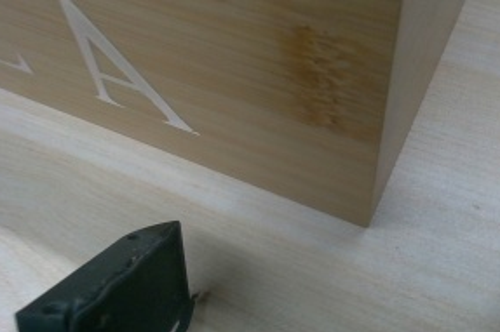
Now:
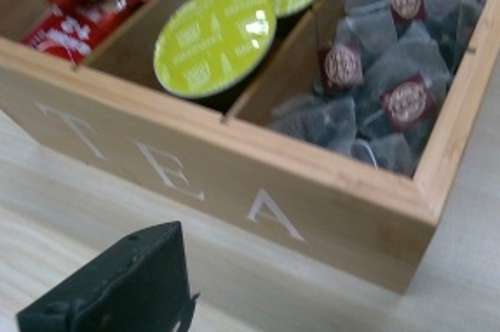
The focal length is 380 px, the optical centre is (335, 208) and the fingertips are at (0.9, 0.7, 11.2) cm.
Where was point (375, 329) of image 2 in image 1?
[318, 282]
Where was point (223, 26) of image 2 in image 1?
out of view
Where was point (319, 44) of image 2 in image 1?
out of view
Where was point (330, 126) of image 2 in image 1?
out of view
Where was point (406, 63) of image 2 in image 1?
out of view
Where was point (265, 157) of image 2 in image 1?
out of view
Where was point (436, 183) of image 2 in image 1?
out of view
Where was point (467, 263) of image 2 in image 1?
[474, 177]
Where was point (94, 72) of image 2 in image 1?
out of view
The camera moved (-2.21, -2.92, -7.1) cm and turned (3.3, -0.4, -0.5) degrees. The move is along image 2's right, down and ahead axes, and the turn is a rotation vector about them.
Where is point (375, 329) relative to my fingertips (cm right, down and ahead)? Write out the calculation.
Match in image 1: (318, 282)
Lens distortion: small
Corrected for the turn = (318, 282) rotated by (-3.3, 0.4, 0.5) degrees = (320, 305)
Parallax in x = 320 - 375 = -55 px
Pixels from centre = 320 - 335 = -15 px
Depth = (focal length × move right - pixels from centre × move ahead) / parallax = (380 × (-2.21) - (-15) × (-7.1)) / (-55) = (-839.8 - 106.5) / (-55) = -946.3 / (-55) = 17.2 cm
Right of the camera = (x - centre x) × depth / focal length = (375 - 335) × 17.2 / 380 = 1.8 cm
Down from the camera = (y - centre y) × depth / focal length = (329 - 208) × 17.2 / 380 = 5.5 cm
From the fingertips = (right, down, depth) - fingertips = (1.8, 5.5, 17.2) - (0.9, 0.7, 11.2) = (0.9, 4.8, 6.0) cm
Would closing now pinch that exact spot? no
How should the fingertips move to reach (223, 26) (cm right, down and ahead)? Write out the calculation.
Match in image 1: out of view, so can't triangulate
Depth by eye ≈ 14.7 cm
Right of the camera = (x - centre x) × depth / focal length = (223 - 335) × 14.7 / 380 = -4.3 cm
Down from the camera = (y - centre y) × depth / focal length = (26 - 208) × 14.7 / 380 = -7.0 cm
From the fingertips = (right, down, depth) - fingertips = (-4.3, -7.0, 14.7) - (0.9, 0.7, 11.2) = (-5.2, -7.7, 3.5) cm
Would closing now pinch that exact spot? no
